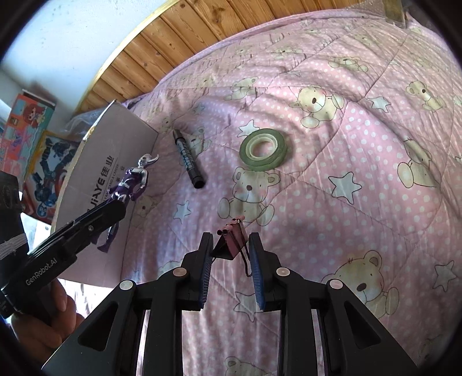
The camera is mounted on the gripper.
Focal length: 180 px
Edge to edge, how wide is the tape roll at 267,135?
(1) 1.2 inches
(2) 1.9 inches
2
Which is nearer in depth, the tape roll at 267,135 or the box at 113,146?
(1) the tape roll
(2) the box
1
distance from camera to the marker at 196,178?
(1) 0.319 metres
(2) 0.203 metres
2
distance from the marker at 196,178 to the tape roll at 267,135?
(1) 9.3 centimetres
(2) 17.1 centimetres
1
